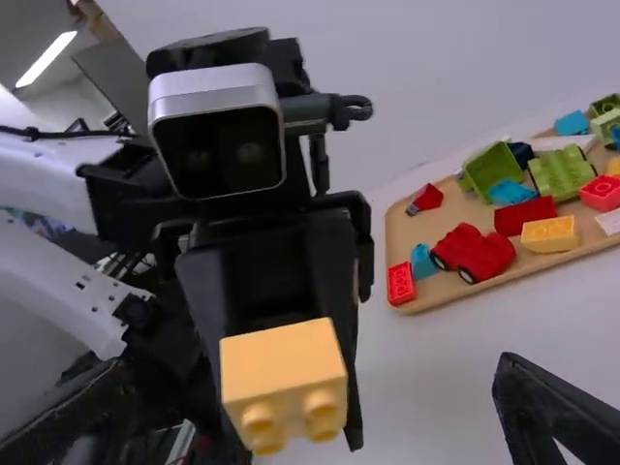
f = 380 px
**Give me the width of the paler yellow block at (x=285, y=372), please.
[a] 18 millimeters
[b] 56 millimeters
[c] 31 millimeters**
[c]

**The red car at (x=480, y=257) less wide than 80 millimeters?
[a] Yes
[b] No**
[a]

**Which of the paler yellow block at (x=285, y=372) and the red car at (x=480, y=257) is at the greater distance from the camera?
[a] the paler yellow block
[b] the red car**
[b]

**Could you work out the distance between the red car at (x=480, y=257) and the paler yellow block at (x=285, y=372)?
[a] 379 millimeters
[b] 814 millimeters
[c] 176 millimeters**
[a]

